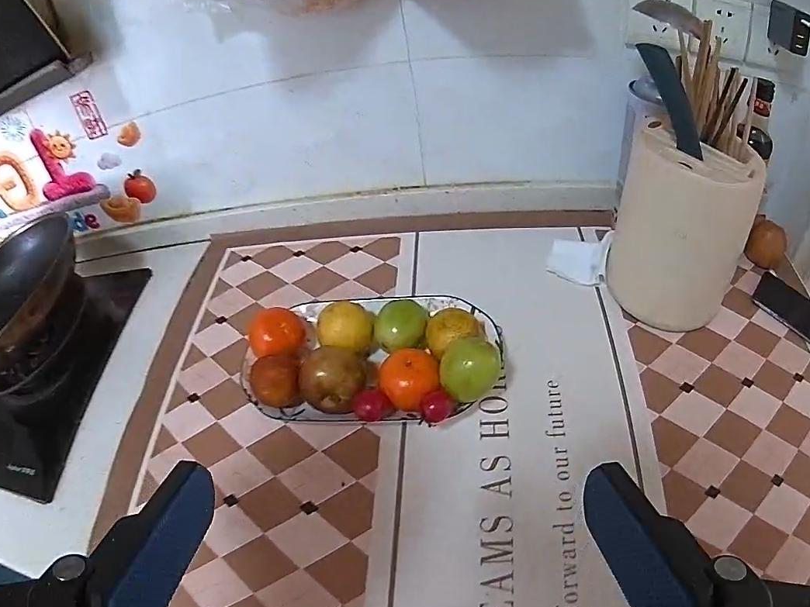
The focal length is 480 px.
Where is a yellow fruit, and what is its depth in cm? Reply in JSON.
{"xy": [454, 322], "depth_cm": 45.8}
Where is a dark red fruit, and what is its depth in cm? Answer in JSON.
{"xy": [372, 406], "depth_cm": 42.8}
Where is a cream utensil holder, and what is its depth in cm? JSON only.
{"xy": [687, 213], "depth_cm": 38.0}
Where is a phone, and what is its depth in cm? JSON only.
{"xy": [777, 298], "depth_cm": 47.7}
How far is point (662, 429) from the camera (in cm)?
41.3
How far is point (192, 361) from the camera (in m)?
0.555
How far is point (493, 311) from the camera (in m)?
0.541
